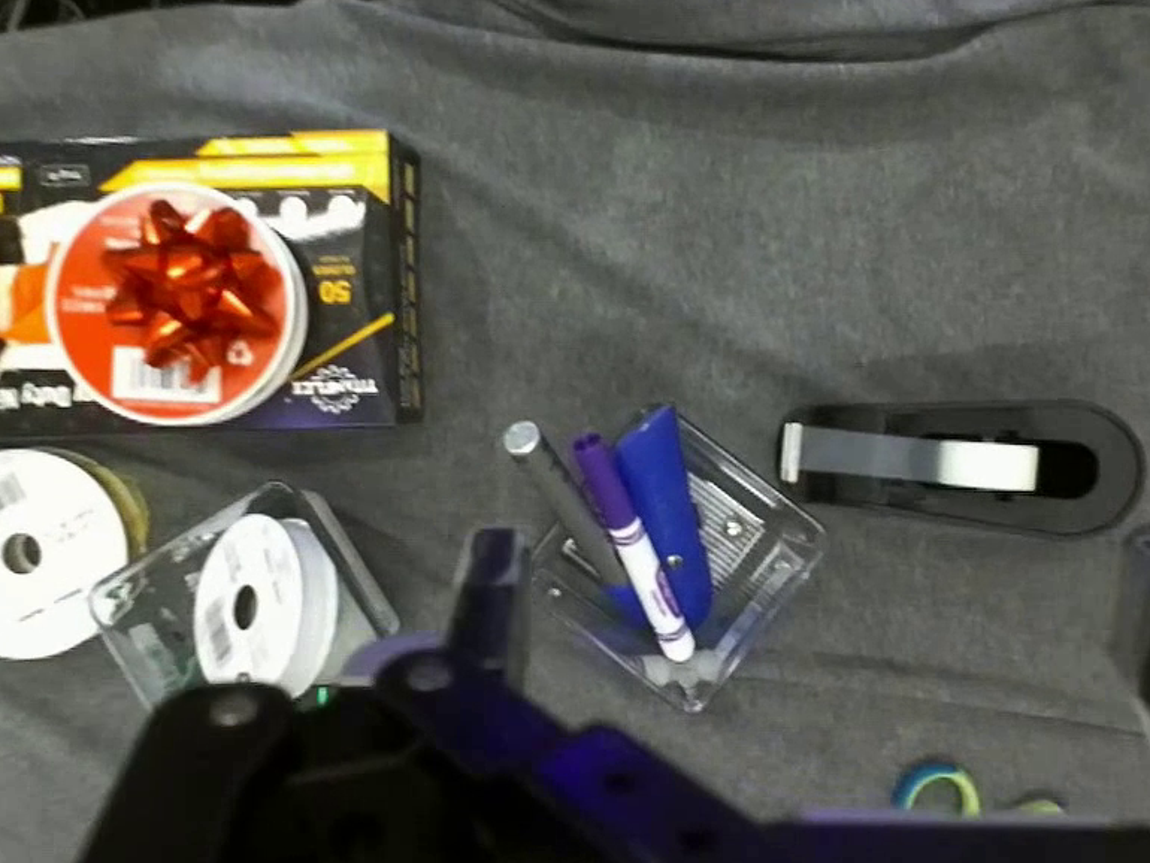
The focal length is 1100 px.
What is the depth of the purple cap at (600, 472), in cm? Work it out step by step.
Real size: about 4.4 cm
Opposite edges: (585, 433), (621, 528)
Size in the image = sqrt((621 - 585)^2 + (528 - 433)^2) = 102 px
Distance = focal length * real size / size in the image = 1100 * 4.4 / 102 = 47.5 cm
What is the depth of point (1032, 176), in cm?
54.2
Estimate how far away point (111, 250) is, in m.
0.427
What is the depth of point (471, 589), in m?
0.135
